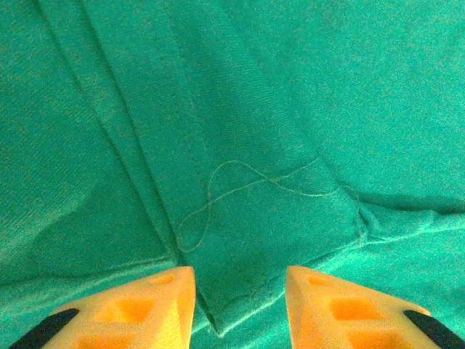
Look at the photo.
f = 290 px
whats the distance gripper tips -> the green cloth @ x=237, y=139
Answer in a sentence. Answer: Distance from the claw tips to the green cloth is estimated at 1.9 in.
